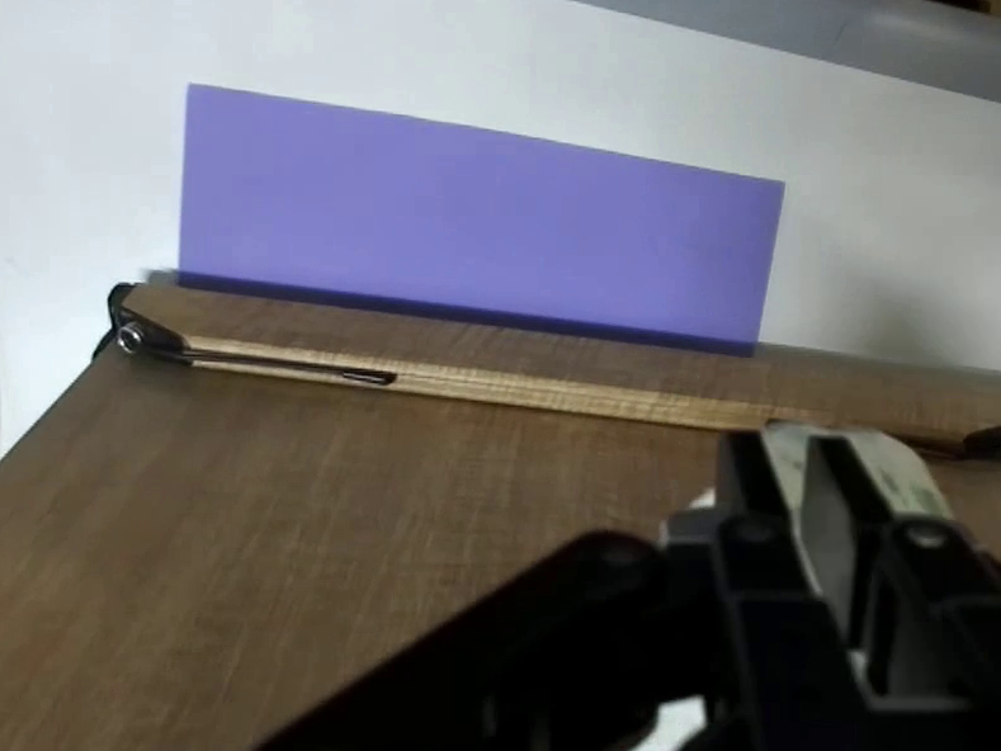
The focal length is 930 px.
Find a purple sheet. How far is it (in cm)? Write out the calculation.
Position in the image: (355, 202)
Edge pixels: (184, 180), (769, 266)
Apparent size = √((769 - 184)² + (266 - 180)²) = 591 px
Real size ≈ 25.7 cm
Depth = focal length · real size / apparent size = 930 · 25.7 / 591 = 40.4 cm
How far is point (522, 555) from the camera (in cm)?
31.8
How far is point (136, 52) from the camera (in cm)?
38.7
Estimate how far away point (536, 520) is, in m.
0.33
